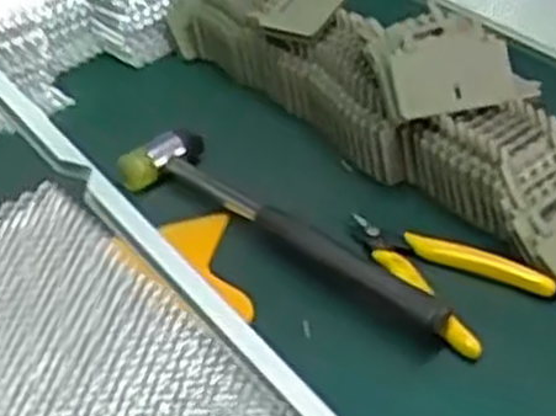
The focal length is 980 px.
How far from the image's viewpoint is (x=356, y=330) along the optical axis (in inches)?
20.72

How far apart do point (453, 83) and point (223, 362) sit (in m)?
0.29

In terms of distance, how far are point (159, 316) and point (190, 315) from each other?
13mm

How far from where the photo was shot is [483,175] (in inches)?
23.19

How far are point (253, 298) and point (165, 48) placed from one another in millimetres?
274

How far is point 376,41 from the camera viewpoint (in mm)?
615

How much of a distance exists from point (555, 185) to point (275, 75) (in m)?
0.21

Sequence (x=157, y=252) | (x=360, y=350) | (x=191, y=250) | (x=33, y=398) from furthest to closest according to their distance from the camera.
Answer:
1. (x=191, y=250)
2. (x=360, y=350)
3. (x=157, y=252)
4. (x=33, y=398)

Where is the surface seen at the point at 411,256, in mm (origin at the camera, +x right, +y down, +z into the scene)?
(79, 29, 584)

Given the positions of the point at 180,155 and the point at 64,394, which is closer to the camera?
the point at 64,394

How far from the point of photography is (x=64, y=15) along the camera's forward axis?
0.75 meters

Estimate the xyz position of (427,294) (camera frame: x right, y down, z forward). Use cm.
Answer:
(8.1, 4.7, 53.4)

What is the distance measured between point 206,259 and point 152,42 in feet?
0.78

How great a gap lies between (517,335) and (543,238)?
0.07 metres

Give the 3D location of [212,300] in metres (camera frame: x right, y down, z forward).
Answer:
(-0.028, 0.040, 0.417)

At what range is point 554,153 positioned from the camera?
1.994 feet

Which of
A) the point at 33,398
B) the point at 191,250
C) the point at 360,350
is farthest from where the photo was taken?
the point at 191,250

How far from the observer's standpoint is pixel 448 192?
2.017ft

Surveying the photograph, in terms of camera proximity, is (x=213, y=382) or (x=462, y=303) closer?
(x=213, y=382)

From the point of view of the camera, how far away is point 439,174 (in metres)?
0.61

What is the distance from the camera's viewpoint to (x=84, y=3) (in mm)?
741

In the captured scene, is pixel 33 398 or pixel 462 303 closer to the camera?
pixel 33 398

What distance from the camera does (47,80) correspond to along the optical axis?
69.8 centimetres
